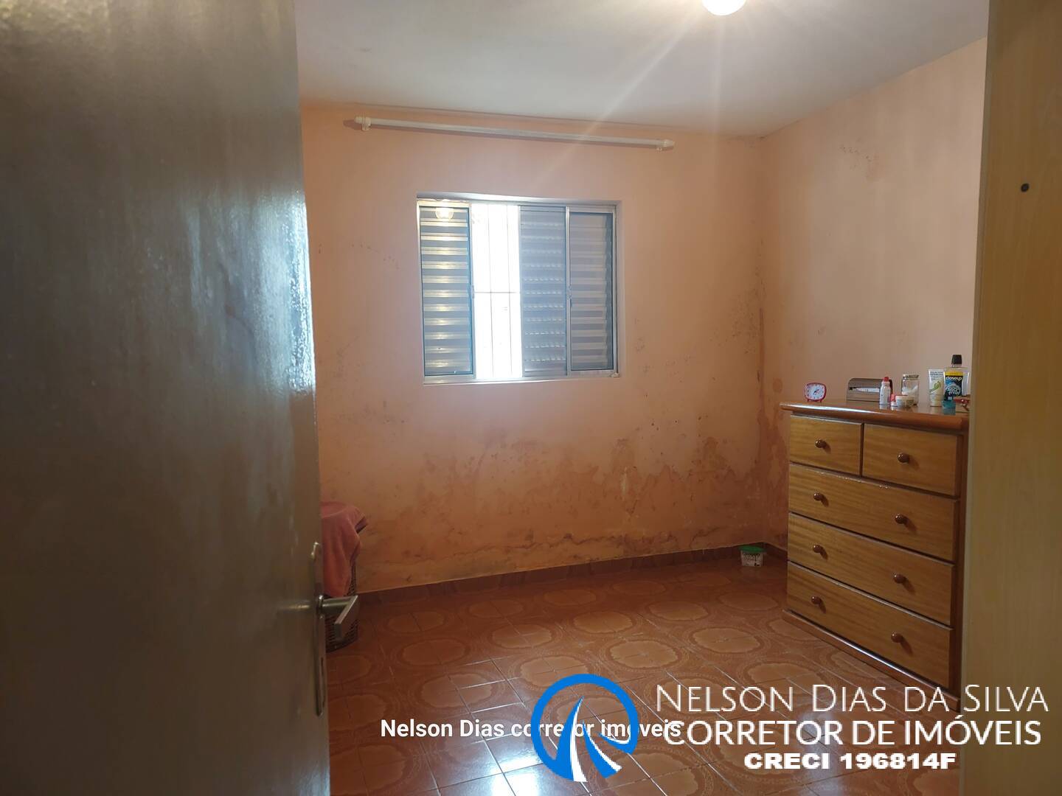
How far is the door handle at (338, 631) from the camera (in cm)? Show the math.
Endpoints: (318, 542), (322, 715)
Actual size: about 21.3 cm
Apparent size = sqrt((322 - 318)^2 + (715 - 542)^2) = 173 px
Focal length: about 860 px
Depth = focal length * actual size / apparent size = 860 * 21.3 / 173 = 105.9 cm
